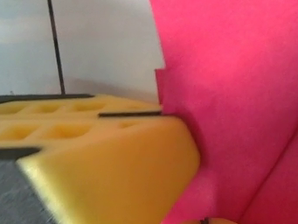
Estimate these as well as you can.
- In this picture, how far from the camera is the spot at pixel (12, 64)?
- 19.4 cm
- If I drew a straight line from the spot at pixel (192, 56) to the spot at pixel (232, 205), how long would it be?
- 4.0 cm
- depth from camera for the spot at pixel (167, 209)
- 8.3 cm
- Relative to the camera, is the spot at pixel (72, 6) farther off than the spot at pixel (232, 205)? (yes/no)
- Yes
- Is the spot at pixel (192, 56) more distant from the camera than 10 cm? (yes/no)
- No
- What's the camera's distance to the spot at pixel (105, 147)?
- 7.5 cm
